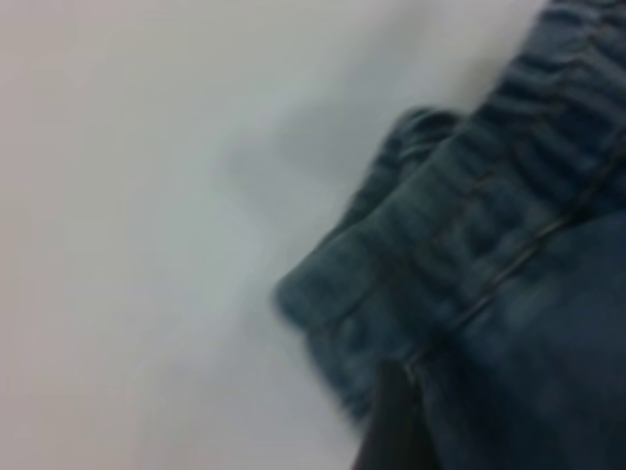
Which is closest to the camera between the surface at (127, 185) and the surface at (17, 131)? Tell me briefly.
The surface at (127, 185) is closer to the camera.
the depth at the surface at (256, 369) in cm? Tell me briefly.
It's about 27.3 centimetres away.
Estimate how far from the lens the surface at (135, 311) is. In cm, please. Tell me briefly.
31.7 centimetres.
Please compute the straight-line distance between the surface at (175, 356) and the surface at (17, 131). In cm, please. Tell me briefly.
Close to 18.8 centimetres.
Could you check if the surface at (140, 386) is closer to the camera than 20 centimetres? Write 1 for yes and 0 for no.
0
